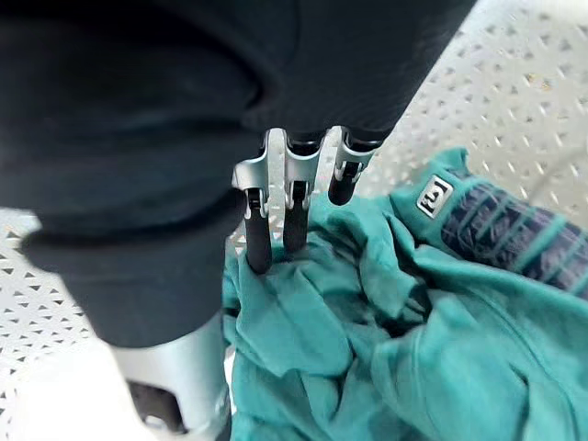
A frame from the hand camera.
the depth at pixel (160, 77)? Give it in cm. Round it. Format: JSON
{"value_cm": 4}
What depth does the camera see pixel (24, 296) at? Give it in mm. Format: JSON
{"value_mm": 156}
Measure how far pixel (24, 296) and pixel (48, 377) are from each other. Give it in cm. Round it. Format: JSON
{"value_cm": 7}
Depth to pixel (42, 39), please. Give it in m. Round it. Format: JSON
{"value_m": 0.03}
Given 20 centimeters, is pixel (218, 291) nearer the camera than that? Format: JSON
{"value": true}
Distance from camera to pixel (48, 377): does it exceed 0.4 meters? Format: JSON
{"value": false}
